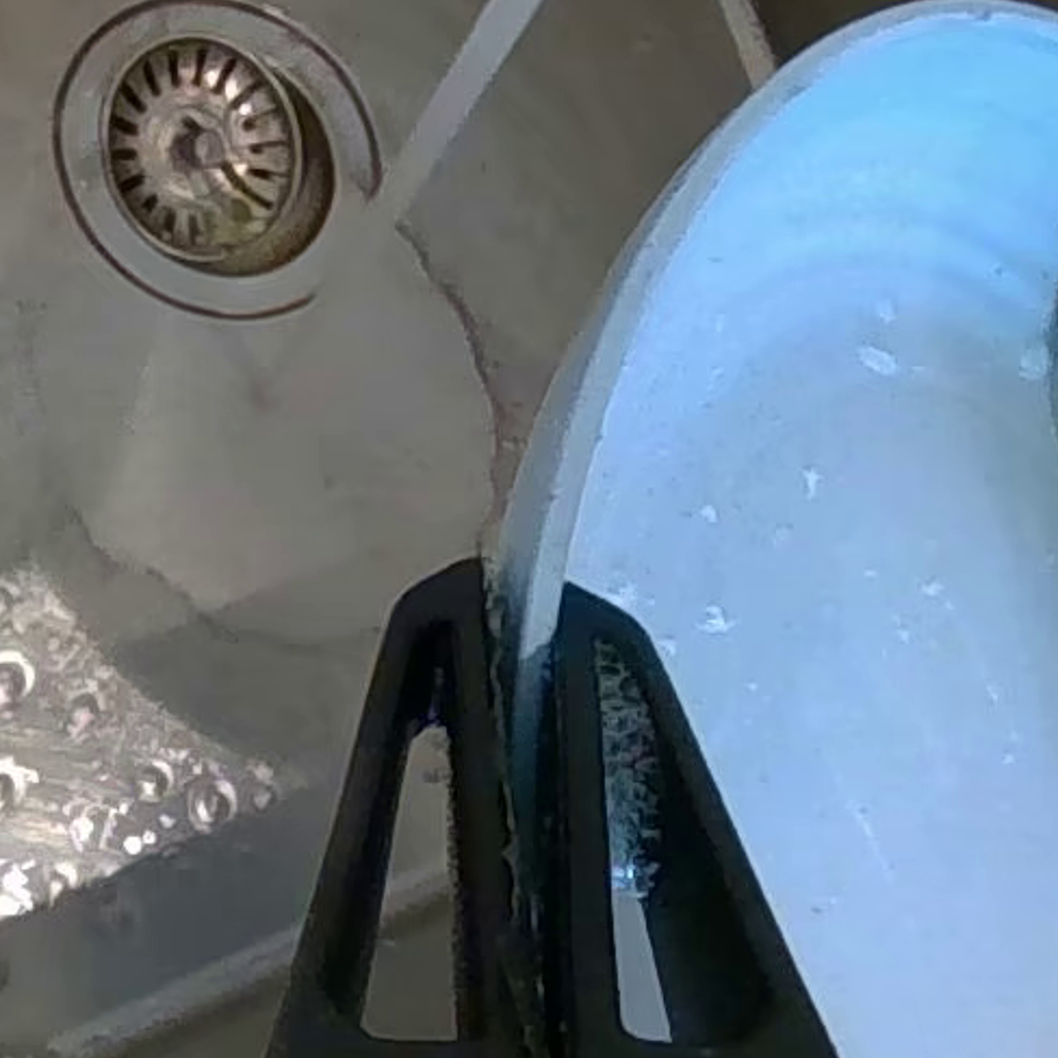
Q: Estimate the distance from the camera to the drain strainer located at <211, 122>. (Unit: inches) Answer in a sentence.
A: It's roughly 19.3 inches from the lens.
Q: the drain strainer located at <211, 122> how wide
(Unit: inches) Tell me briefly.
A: 4.0 inches wide.
